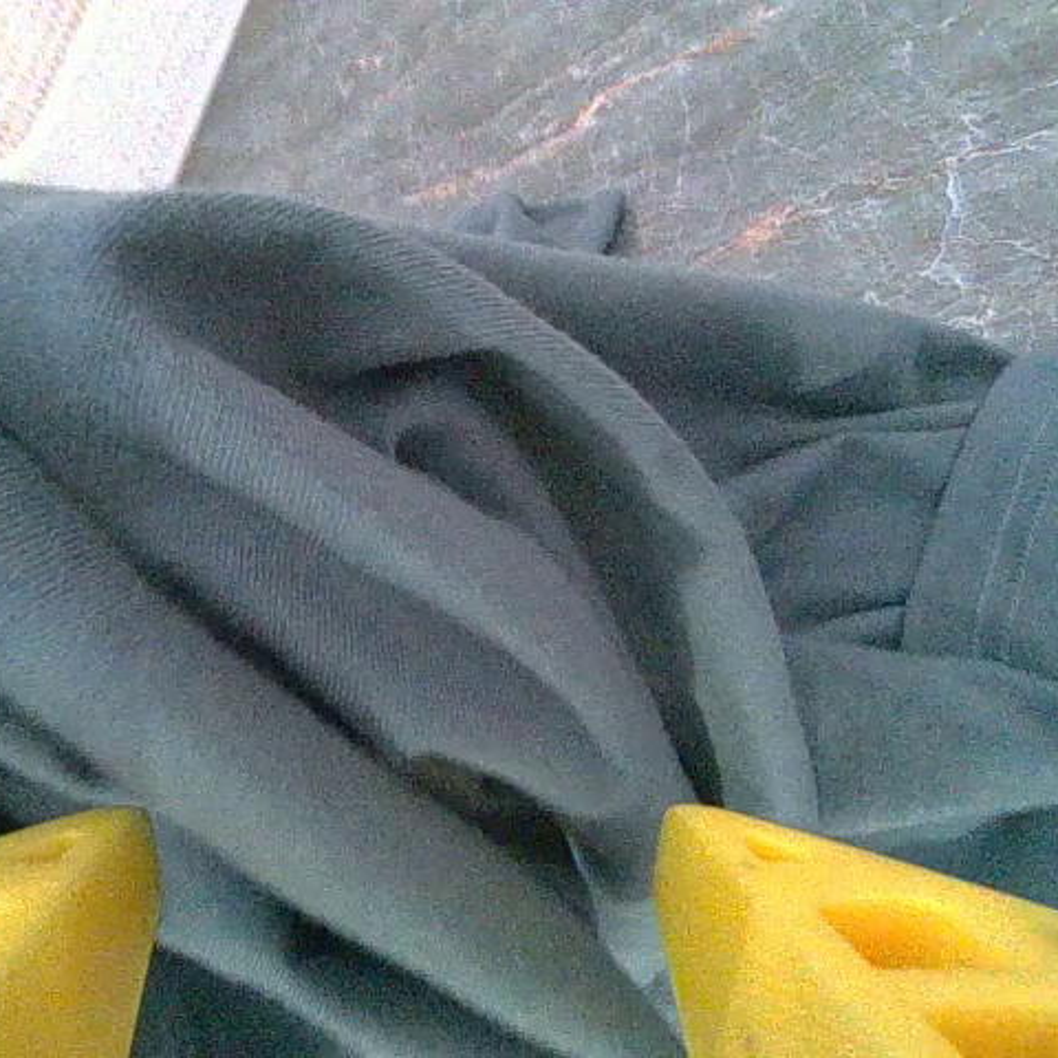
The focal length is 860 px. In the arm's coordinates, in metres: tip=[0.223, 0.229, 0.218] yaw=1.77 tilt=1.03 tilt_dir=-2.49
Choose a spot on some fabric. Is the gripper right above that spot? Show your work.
Fabric: pixel (397, 556)
Where the gripper would land: (406, 845)
Offset right in the image ~ 0.010 m
Offset up in the image ~ 0.025 m
Image right, in the arm's axes = (cos(yaw), sin(yaw)) = (cos(1.77), sin(1.77)) = (-0.198, 0.980)
Image up, in the arm's axes = (-sin(yaw), cos(yaw)) = (-0.980, -0.198)
Move = offset right * image right + offset up * image up = 0.010 * (-0.198, 0.980) + 0.025 * (-0.980, -0.198) = (-0.026, 0.005) m
Goal = tip + move = (0.223, 0.229) + (-0.026, 0.005) = (0.197, 0.234) m
Length of the move = sqrt((-0.026)**2 + 0.005**2) = 0.026 m
Lined up (within 0.02 m)? 0.026 >= 0.02, so no
